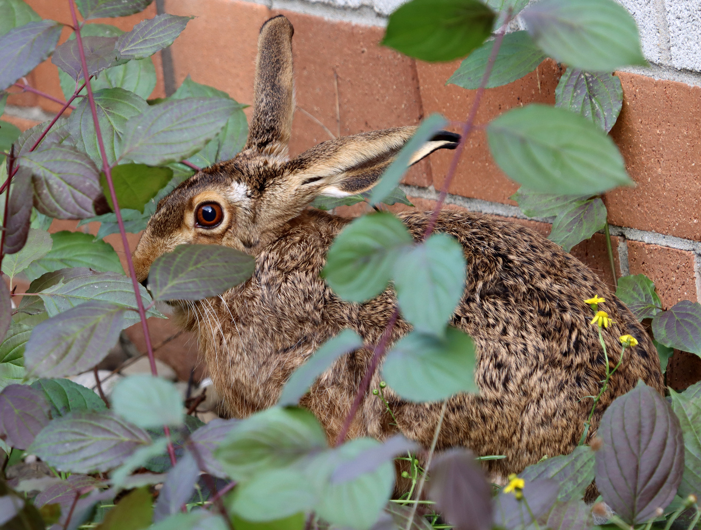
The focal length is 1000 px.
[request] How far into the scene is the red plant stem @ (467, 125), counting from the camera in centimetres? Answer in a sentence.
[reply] Measured from the camera, the red plant stem @ (467, 125) is 50.9 centimeters away.
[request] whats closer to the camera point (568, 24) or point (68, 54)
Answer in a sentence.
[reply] Between point (568, 24) and point (68, 54), the one more in the foreground is point (568, 24).
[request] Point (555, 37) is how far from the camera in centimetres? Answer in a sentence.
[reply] The camera's distance to point (555, 37) comes out to 50.3 centimeters.
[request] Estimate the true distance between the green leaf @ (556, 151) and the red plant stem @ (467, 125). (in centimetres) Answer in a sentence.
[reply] The green leaf @ (556, 151) and the red plant stem @ (467, 125) are 4.6 centimeters apart.
